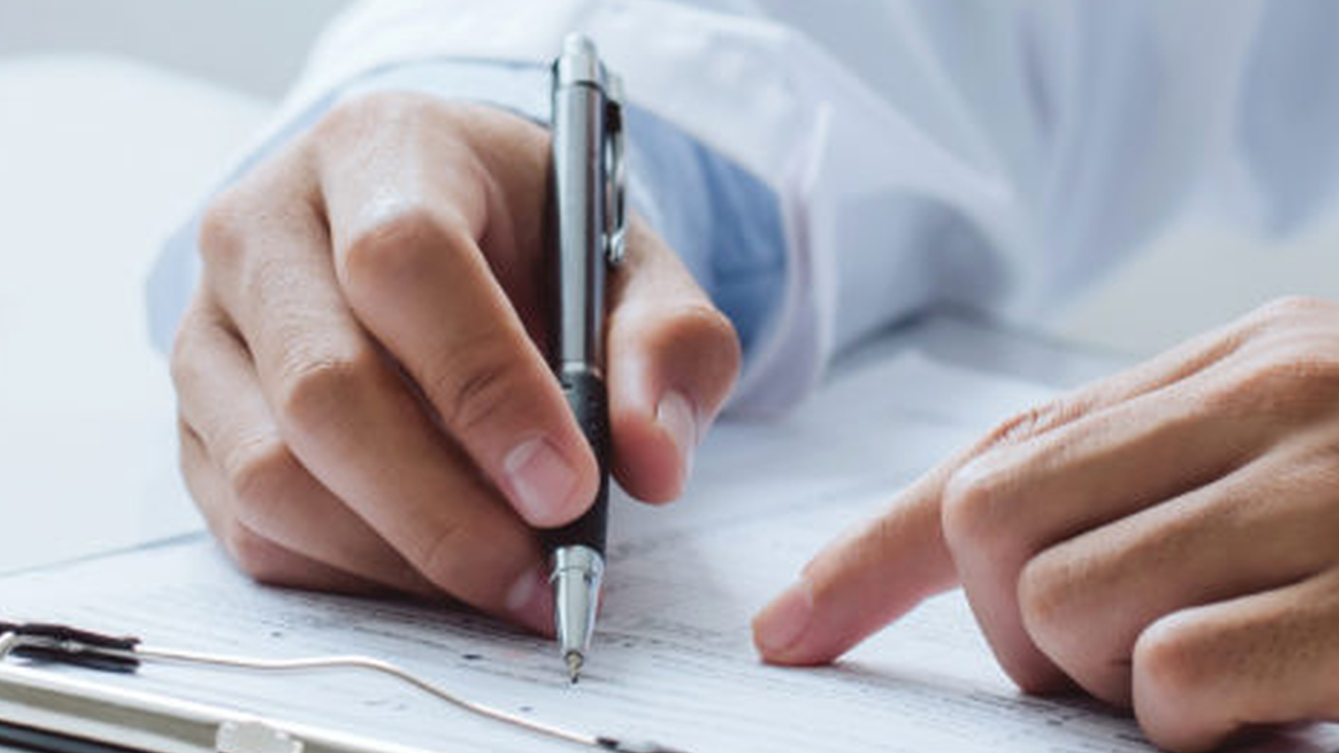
the black pen at column 581, row 311 depth value (inches)	33
camera-to-metal clipboard clip at column 291, row 748 distance (inches)	28
viewer distance to the white paper form at column 691, row 668 (inches)	30
